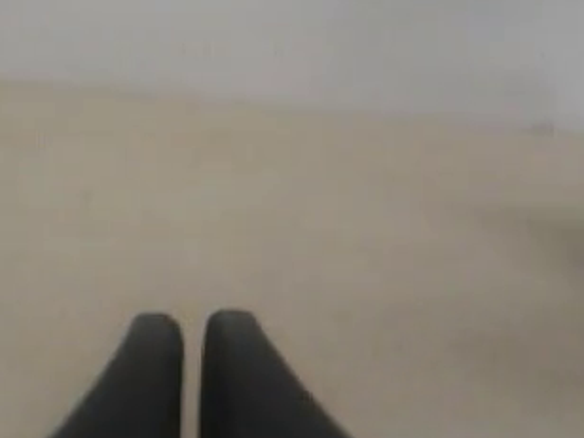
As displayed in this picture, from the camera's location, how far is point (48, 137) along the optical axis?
22.81 inches

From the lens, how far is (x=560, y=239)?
0.599 metres

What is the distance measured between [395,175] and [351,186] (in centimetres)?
4.2

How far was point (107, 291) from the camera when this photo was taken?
17.84 inches

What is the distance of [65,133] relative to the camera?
0.589 metres

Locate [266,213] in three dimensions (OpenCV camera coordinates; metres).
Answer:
(-0.015, -0.003, 0.553)

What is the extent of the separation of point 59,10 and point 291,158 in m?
0.196

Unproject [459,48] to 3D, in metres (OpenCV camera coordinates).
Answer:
(0.125, -0.129, 0.701)

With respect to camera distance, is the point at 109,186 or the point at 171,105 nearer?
the point at 109,186

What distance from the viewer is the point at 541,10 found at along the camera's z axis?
0.695 metres

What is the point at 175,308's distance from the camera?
0.452 metres

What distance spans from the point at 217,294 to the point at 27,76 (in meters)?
0.279

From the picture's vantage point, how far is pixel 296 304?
47.8 centimetres

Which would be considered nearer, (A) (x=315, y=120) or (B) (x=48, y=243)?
(B) (x=48, y=243)

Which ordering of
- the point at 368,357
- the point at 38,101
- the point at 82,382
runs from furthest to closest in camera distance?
the point at 38,101, the point at 368,357, the point at 82,382

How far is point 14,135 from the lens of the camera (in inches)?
22.52

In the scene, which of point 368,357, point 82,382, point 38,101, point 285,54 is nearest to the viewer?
point 82,382

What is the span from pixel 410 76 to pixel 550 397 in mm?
319

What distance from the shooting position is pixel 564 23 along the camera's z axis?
705 millimetres

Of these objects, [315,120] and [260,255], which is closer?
[260,255]

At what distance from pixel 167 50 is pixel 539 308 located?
31.4cm

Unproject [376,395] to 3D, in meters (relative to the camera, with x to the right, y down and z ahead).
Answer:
(0.037, 0.080, 0.428)

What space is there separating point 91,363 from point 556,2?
0.462 meters
